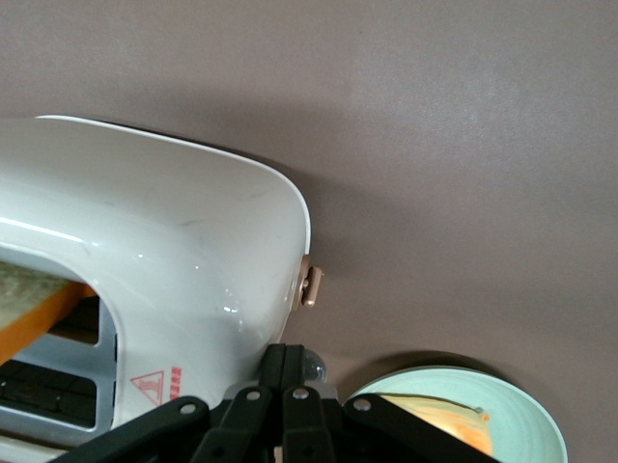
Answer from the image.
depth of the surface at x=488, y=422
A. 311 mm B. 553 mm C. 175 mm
A.
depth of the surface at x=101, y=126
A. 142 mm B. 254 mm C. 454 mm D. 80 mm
B.
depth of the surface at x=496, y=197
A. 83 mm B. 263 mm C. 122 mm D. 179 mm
B.
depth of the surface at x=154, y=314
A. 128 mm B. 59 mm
A.
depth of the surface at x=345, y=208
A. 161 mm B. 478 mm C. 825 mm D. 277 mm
D.
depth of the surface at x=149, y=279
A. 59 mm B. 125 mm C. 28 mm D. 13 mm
B.
